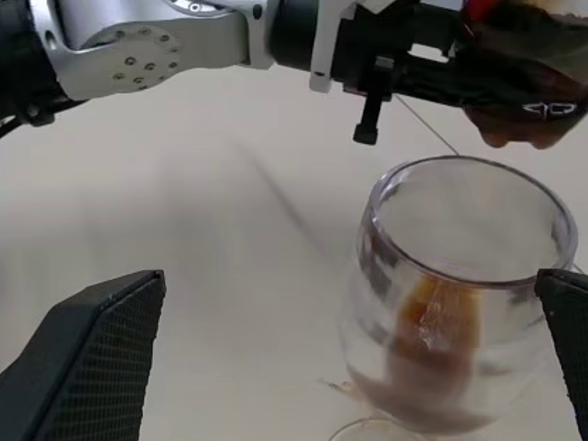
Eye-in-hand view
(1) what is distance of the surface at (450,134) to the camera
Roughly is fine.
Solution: about 0.52 m
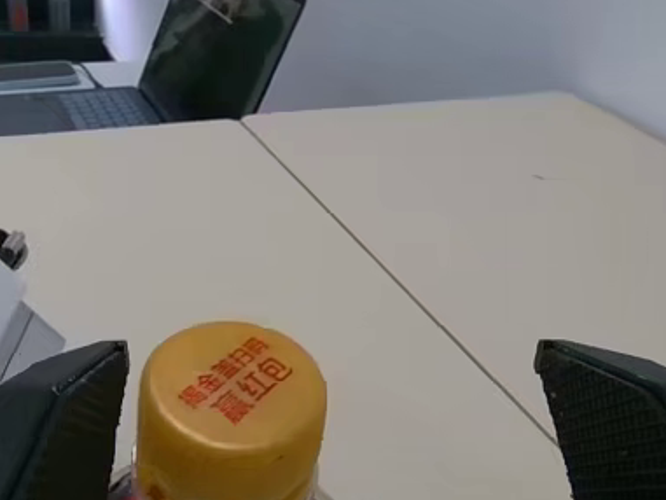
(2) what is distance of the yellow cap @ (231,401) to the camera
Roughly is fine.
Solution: about 0.10 m
